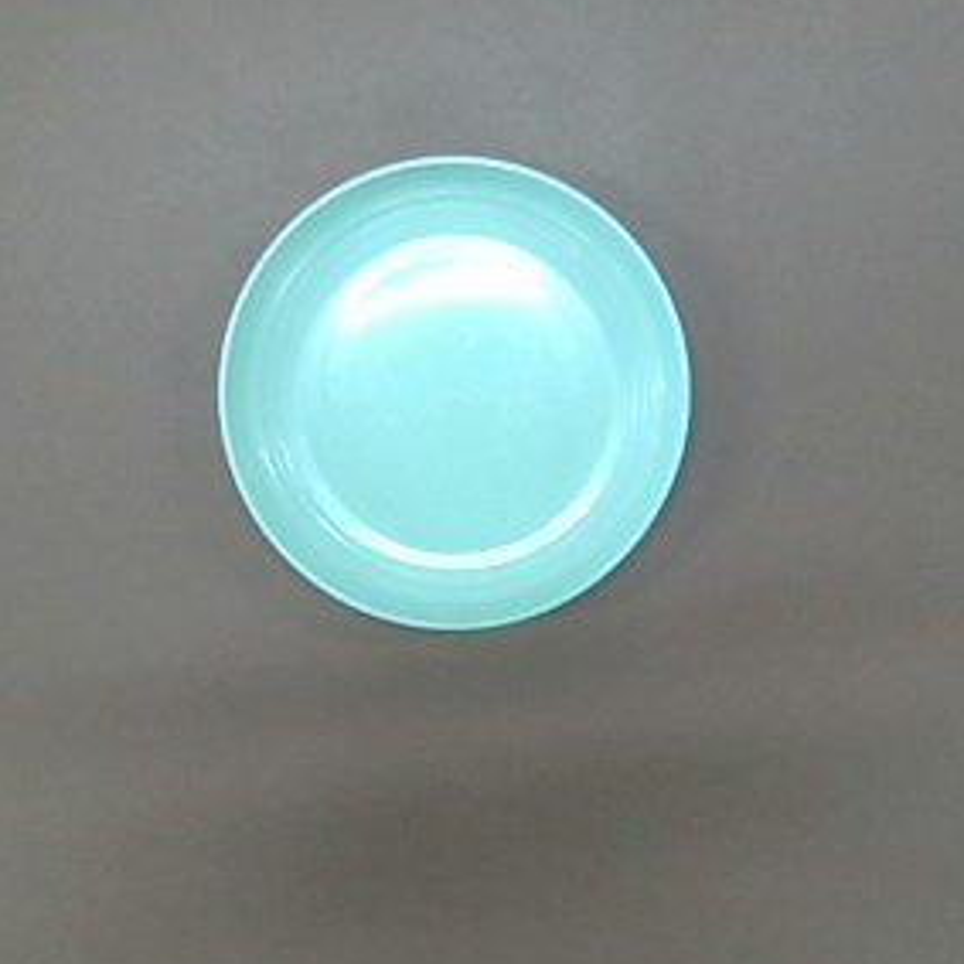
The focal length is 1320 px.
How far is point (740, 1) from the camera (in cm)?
55.0
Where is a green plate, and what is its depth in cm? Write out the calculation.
Pixel: (458, 393)
Edges: (216, 395), (693, 395)
Size in pixels = 693 - 216 = 477 px
Physical size ~ 19.9 cm
Distance = focal length * physical size / size in pixels = 1320 * 19.9 / 477 = 55.1 cm
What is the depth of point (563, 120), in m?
0.559
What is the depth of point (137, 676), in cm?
59.8
